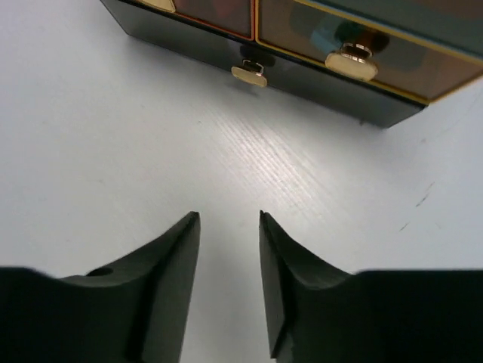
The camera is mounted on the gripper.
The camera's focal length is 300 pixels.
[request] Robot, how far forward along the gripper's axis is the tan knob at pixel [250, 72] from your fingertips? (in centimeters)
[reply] Roughly 19.2 centimetres.
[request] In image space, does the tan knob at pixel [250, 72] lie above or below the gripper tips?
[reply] Above.
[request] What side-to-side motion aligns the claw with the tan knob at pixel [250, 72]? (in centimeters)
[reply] Right 1.4 centimetres.
